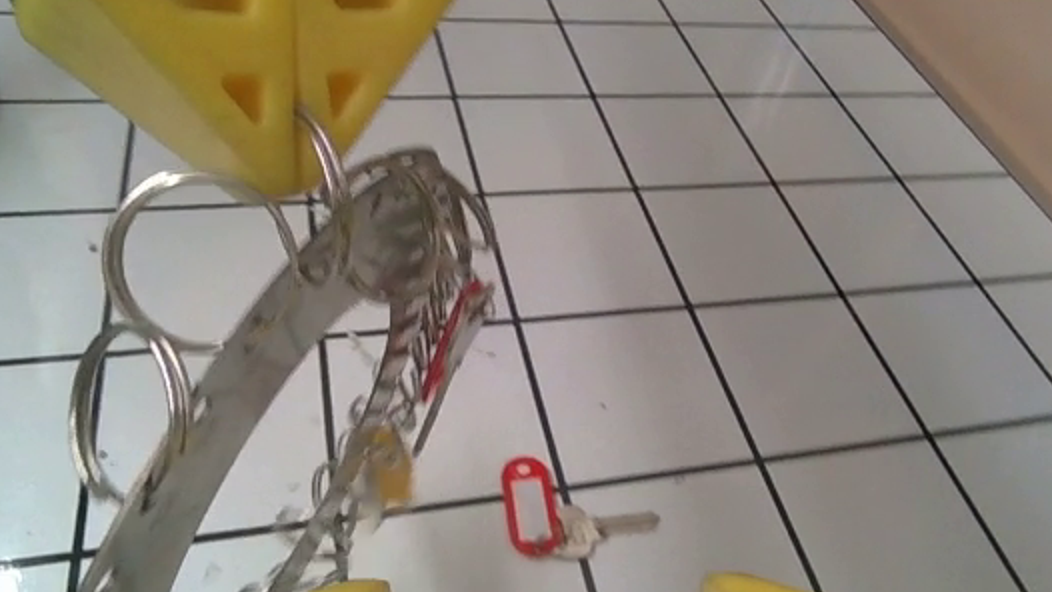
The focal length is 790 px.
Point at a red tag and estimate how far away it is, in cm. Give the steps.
Pixel: (535, 523)
Endpoints: (521, 456), (540, 555)
Size in the image = √((540 − 521)² + (555 − 456)²) = 101 px
True size ≈ 4.7 cm
Depth = focal length × true size ÷ size in the image = 790 × 4.7 ÷ 101 = 36.8 cm
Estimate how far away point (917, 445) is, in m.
0.405
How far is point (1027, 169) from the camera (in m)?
0.603
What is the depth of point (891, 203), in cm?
53.6
